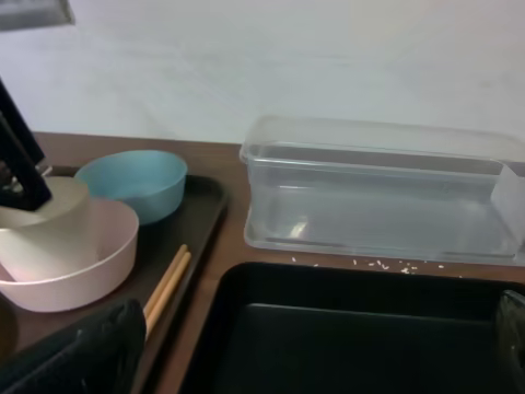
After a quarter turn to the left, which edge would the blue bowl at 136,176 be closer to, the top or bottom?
bottom
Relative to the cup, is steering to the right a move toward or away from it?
away from
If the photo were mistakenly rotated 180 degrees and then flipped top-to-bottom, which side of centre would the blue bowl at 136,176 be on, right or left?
right
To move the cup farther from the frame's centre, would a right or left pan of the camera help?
right
